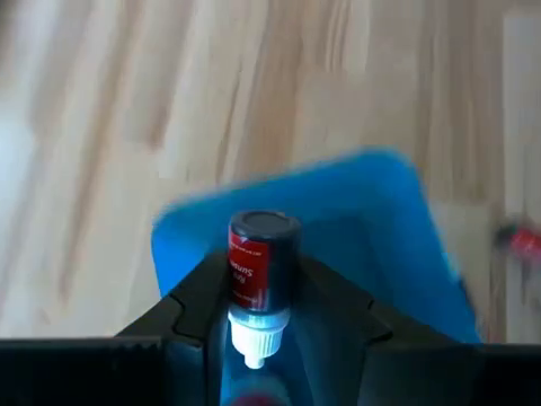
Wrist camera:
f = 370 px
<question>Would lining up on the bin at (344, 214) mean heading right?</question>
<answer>Yes.</answer>
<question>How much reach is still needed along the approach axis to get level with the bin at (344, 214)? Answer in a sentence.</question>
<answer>For the fingertips to be even with the bin at (344, 214), the arm must advance 111 mm.</answer>
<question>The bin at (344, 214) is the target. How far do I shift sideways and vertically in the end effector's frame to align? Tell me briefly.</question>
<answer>Move 57 mm right and 26 mm down.</answer>
